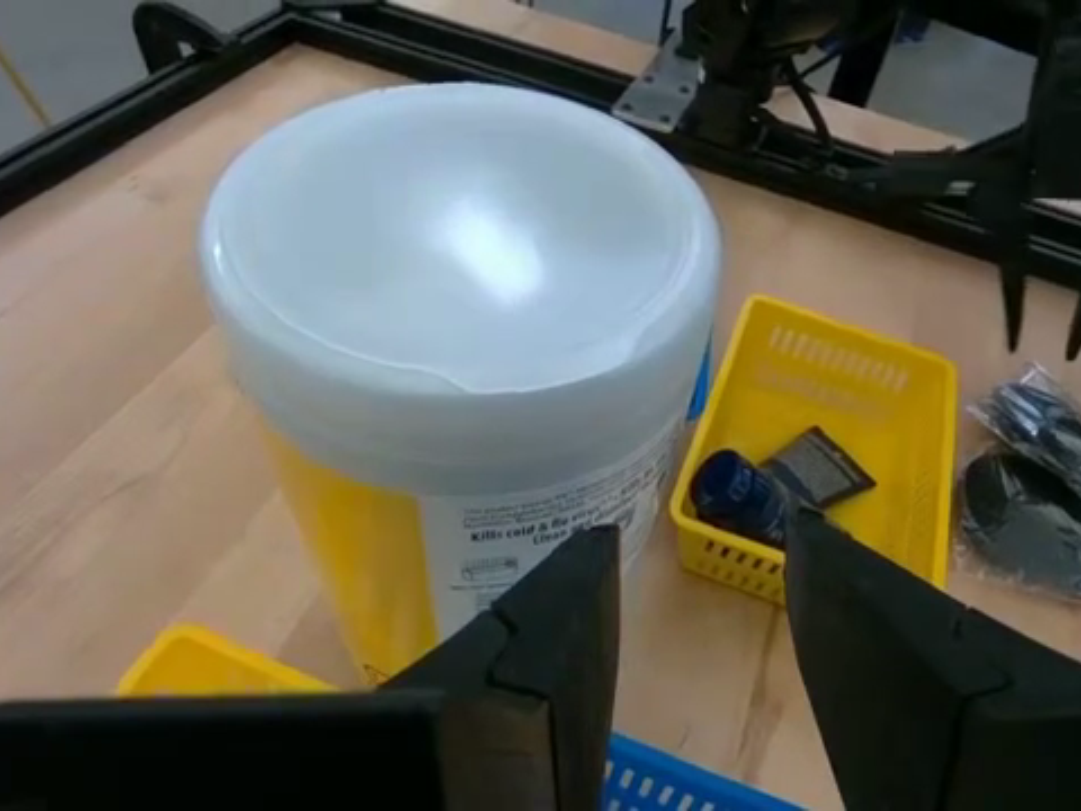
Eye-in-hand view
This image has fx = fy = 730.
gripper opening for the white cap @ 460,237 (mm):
93
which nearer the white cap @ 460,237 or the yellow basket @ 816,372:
white cap
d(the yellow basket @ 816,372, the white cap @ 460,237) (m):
0.286
